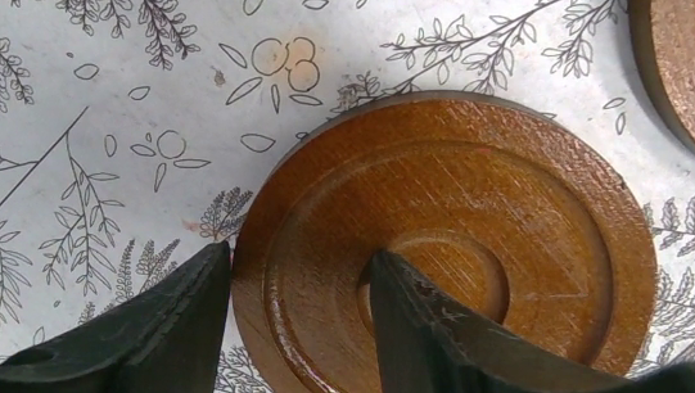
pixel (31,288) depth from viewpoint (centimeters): 17
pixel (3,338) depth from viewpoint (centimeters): 18
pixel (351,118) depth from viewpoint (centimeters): 14
